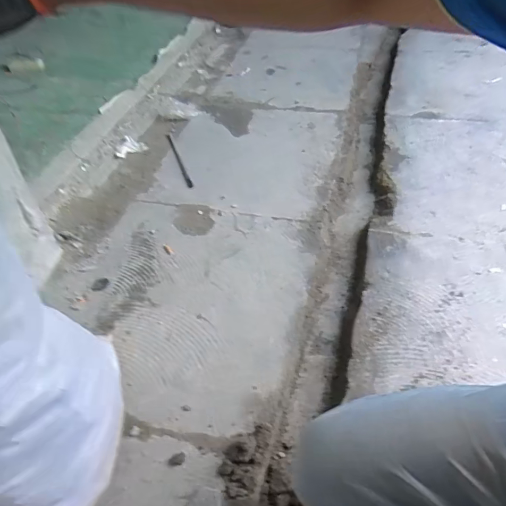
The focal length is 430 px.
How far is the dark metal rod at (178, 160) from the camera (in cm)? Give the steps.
Opposite edges: (167, 134), (191, 188)
Physical size ≈ 18.9 cm
Size in the image = √((191 - 167)² + (188 - 134)²) = 59 px
Depth = focal length × physical size / size in the image = 430 × 18.9 / 59 = 137.7 cm
